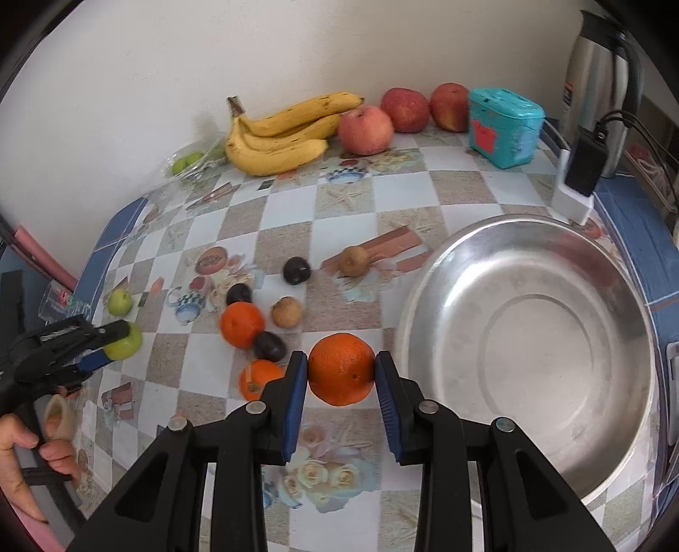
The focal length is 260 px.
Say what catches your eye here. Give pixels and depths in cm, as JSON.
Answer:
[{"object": "bananas", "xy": [280, 136], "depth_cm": 35.4}, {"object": "counter", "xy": [297, 221], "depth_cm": 27.6}]

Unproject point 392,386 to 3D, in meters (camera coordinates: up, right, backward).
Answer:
(-0.033, 0.019, -0.086)

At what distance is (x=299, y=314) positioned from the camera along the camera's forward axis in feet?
0.679

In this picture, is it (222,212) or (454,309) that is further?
(222,212)

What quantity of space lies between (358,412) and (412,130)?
36.3 centimetres

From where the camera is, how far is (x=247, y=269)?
26.5 cm

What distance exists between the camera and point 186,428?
6.0 cm

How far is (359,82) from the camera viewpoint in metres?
0.326

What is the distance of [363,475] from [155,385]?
0.235 meters

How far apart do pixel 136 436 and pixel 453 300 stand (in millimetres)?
358

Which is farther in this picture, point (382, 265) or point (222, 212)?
point (222, 212)

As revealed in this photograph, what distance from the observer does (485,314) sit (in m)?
0.179

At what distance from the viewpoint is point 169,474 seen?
1.67 inches

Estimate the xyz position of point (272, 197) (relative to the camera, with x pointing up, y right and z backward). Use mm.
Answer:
(120, -83, -309)

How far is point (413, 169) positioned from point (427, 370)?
0.228 meters

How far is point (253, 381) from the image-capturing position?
0.168m

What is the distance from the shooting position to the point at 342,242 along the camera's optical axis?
24.7 cm

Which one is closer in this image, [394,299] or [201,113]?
[394,299]
